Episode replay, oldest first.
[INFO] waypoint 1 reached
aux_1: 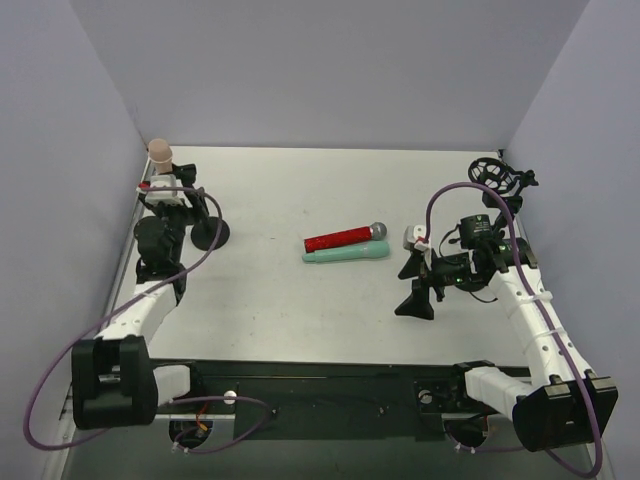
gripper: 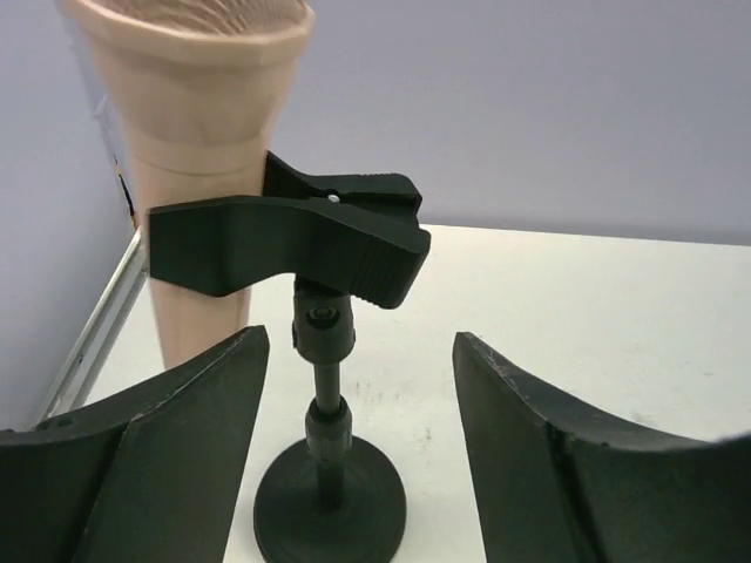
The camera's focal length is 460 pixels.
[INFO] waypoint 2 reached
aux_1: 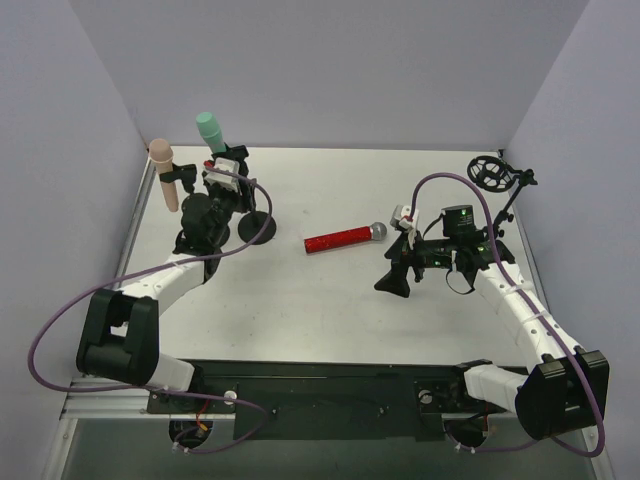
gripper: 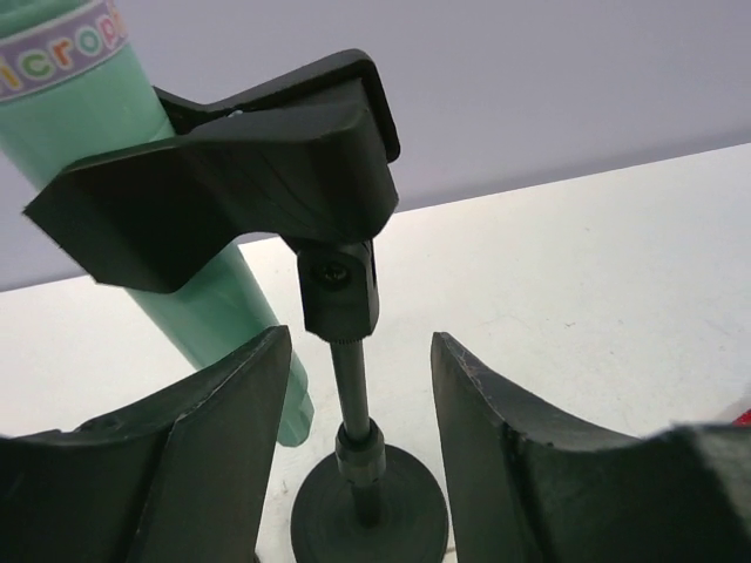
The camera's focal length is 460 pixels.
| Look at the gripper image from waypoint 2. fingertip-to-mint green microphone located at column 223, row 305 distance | 0.043 metres. |
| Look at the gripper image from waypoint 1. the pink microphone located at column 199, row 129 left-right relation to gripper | Left. |
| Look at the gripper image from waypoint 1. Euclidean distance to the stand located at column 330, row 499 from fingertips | 0.204 metres. |
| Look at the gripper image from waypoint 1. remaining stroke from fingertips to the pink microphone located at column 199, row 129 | 0.013 metres. |
